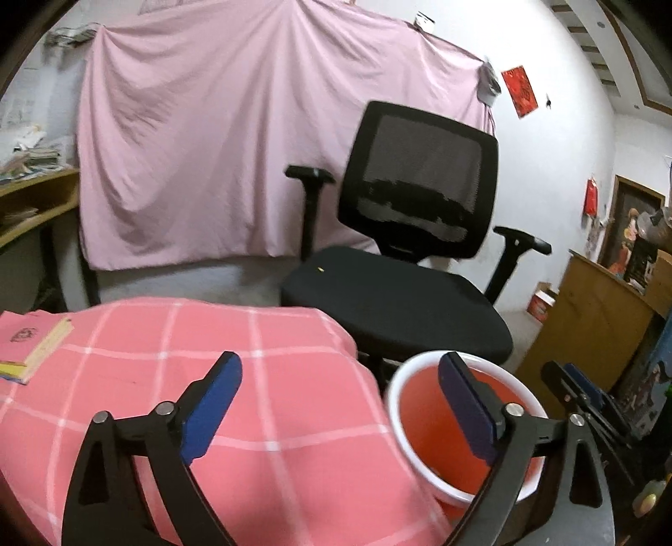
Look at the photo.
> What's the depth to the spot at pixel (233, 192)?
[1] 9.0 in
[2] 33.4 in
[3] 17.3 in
[2]
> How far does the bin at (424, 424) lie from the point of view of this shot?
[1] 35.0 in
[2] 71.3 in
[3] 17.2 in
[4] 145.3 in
[3]
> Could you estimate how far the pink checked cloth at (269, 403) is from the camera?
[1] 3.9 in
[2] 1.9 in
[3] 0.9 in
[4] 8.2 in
[4]
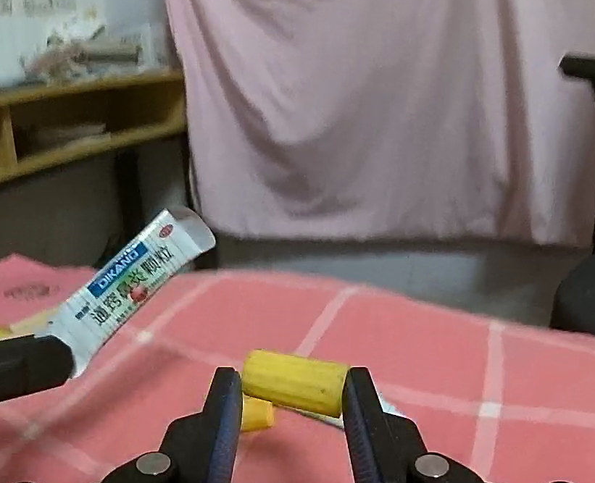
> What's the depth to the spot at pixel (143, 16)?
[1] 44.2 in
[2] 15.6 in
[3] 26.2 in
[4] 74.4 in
[1]
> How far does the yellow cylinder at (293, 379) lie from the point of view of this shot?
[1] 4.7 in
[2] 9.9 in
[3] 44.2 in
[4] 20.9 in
[1]
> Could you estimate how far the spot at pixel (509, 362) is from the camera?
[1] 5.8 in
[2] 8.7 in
[2]
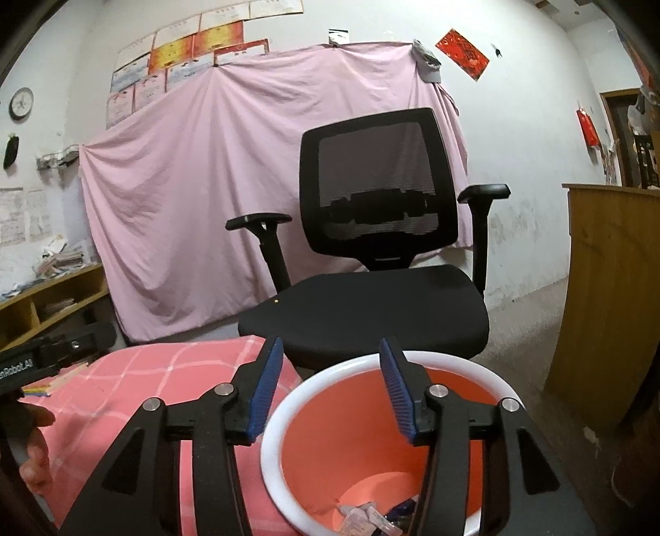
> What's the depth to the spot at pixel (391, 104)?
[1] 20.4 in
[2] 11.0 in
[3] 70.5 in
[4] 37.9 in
[4]
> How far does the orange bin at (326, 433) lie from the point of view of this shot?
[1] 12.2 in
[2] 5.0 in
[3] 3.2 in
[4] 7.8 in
[1]
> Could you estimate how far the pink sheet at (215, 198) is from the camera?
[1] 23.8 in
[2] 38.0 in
[2]
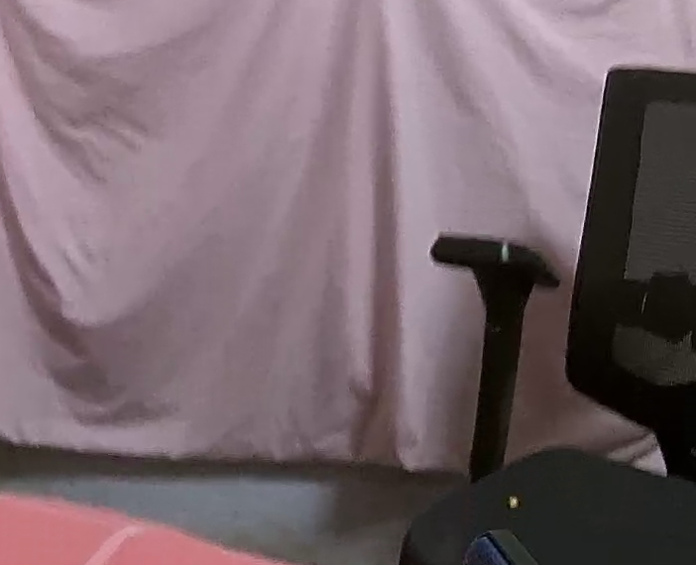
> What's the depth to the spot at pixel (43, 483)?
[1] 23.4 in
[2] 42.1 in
[2]
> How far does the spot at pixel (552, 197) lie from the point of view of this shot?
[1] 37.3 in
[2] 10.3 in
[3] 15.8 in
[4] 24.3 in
[1]
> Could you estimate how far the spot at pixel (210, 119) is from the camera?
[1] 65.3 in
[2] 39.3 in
[2]
